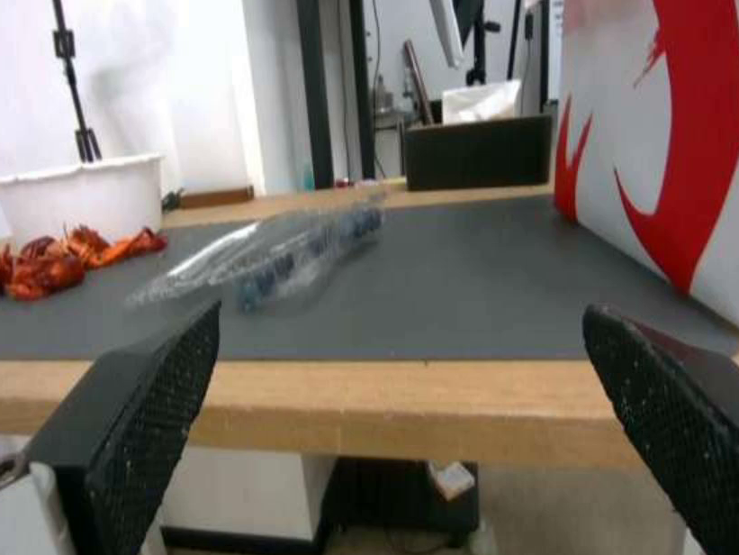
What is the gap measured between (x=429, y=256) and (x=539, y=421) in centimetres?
23.5

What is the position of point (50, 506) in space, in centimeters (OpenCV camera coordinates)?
(-4.8, 2.6, 6.4)

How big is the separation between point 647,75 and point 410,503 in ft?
3.63

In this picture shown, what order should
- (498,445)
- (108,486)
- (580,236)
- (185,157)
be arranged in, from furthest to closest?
(185,157) > (580,236) > (498,445) > (108,486)

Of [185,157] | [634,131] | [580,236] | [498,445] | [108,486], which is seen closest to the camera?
[108,486]

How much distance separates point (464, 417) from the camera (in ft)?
0.73

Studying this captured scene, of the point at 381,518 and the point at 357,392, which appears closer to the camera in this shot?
the point at 357,392

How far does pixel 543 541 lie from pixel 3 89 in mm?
1587

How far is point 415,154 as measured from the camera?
774 millimetres

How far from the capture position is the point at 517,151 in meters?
0.70

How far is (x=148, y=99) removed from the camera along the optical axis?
0.96m

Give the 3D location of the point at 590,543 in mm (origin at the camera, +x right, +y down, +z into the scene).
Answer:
(591, 533, 1153)

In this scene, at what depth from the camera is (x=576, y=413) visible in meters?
0.21

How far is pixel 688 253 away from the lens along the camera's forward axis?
28.0 centimetres

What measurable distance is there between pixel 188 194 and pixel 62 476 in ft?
3.11

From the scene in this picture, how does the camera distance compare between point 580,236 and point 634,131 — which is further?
point 580,236

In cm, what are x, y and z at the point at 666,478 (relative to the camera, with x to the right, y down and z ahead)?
(6.2, 3.1, 9.0)

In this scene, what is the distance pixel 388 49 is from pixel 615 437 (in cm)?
295.5

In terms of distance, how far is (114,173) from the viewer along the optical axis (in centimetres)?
61.0

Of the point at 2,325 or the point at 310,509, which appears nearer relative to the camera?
the point at 2,325

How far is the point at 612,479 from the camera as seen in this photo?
1.33 m

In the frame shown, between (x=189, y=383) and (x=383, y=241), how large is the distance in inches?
15.88

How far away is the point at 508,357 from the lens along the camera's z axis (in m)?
0.26
